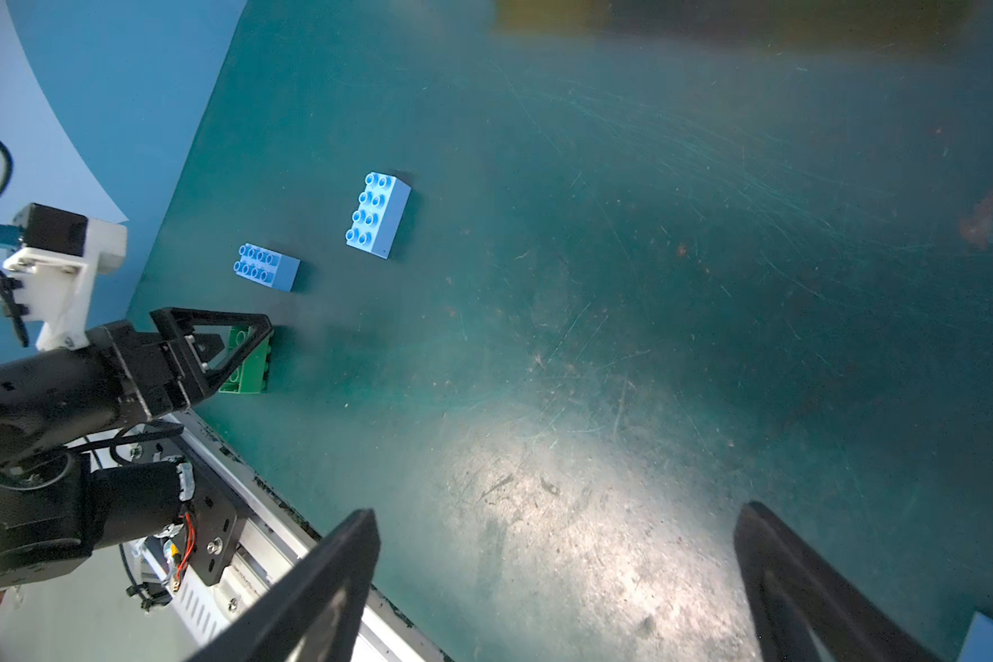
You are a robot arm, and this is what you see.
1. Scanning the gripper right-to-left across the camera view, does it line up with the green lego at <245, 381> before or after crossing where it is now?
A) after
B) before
A
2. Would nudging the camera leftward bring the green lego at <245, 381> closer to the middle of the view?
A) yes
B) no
A
